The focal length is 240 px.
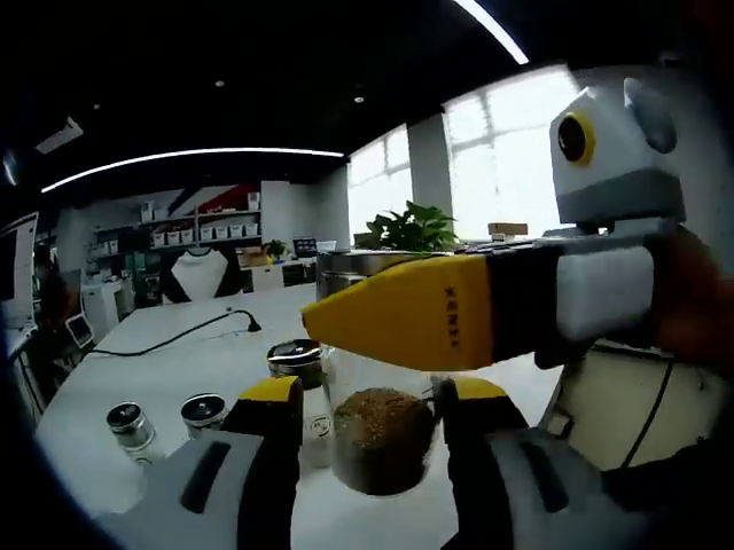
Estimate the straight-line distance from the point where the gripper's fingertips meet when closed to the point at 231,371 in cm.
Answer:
35.1

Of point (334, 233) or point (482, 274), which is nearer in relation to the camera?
point (482, 274)

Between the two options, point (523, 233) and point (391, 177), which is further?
point (391, 177)

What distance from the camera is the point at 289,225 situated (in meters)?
4.969

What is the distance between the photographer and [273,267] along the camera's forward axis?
107.76 inches

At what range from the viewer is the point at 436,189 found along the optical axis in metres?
2.687

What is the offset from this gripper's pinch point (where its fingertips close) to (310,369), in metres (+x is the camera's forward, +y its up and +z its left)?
(0.037, -0.020, 0.044)

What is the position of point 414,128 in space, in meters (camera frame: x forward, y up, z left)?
(2.778, 1.921, -0.540)

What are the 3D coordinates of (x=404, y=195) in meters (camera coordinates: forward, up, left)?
(3.224, 1.079, -0.420)

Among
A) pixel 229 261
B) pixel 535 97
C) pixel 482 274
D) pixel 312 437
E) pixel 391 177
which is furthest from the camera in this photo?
pixel 391 177

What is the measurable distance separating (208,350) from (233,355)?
83 millimetres

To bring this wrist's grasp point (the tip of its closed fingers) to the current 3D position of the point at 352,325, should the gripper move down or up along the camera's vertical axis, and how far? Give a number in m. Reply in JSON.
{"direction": "up", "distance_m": 0.038}

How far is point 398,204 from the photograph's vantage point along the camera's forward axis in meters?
3.339

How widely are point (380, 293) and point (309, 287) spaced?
3.809 feet

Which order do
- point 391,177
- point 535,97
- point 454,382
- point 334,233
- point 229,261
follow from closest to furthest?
point 454,382 → point 229,261 → point 535,97 → point 391,177 → point 334,233

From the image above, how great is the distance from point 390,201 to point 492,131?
6.010 ft

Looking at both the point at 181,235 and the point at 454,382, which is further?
the point at 181,235

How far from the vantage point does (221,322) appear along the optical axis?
60.7cm

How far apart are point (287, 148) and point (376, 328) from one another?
396.4 cm

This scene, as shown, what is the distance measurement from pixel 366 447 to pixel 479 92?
3064mm

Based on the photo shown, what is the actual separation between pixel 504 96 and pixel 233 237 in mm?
5008

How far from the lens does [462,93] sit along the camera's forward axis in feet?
6.823

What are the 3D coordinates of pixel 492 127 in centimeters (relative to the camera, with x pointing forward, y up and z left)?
(197.9, 152.9, -124.9)

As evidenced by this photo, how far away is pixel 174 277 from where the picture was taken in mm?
888

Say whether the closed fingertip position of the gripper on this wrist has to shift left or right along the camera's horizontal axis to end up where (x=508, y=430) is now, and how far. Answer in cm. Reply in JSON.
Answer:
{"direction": "right", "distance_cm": 4.7}

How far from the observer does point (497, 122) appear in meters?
1.919

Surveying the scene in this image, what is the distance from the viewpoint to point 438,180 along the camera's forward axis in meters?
2.629
